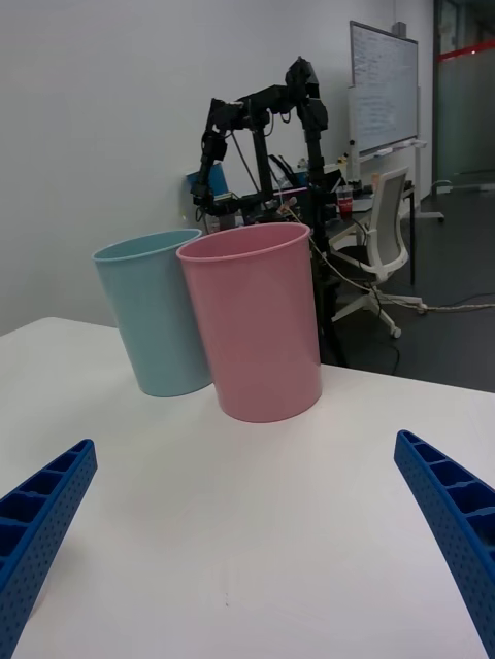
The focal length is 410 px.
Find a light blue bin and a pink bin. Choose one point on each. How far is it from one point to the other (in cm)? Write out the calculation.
Light blue bin: at (146, 289), depth ≈ 54.3 cm
Pink bin: at (253, 305), depth ≈ 44.6 cm
Difference in the image plane ≈ 14.2 cm
Depth difference = 54.3 - 44.6 = 9.7 cm
Total distance = √(difference in the image plane² + depth difference²) = √(14.2² + 9.7²) = 17.2 cm
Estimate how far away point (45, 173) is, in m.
1.57
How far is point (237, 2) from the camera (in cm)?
231.5
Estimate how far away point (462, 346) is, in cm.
211.9
